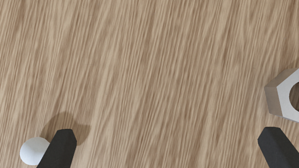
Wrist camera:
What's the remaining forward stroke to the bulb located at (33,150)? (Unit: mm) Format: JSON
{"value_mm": 29}
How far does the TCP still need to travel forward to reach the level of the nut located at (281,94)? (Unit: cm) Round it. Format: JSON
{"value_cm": 5}
